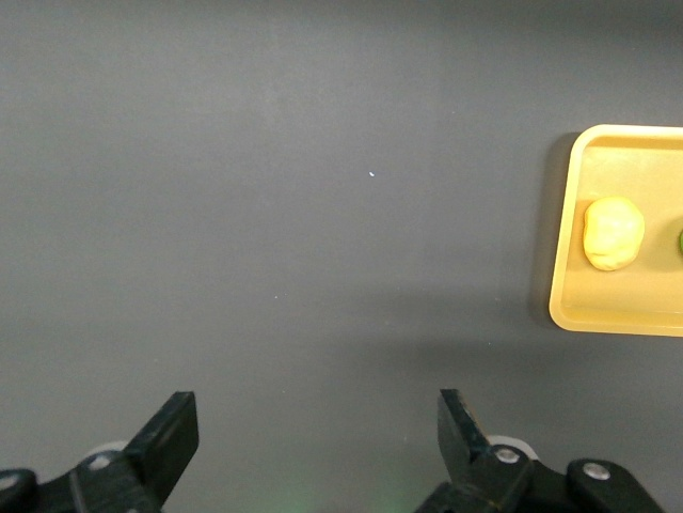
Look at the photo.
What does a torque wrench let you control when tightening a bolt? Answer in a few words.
How much torque is applied
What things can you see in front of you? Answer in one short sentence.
I see a yellow tray holding a lumpy yellow object and the edge of something green, a grey surface, and my black gripper fingers.
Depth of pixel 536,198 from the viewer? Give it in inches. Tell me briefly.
Depth: 21.4 inches.
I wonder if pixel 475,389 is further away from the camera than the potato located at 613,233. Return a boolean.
true
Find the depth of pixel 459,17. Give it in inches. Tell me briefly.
Its depth is about 19.9 inches.
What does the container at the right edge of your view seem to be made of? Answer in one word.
Plastic
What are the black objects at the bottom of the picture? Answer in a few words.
My gripper's fingers
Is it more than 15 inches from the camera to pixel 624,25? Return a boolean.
true
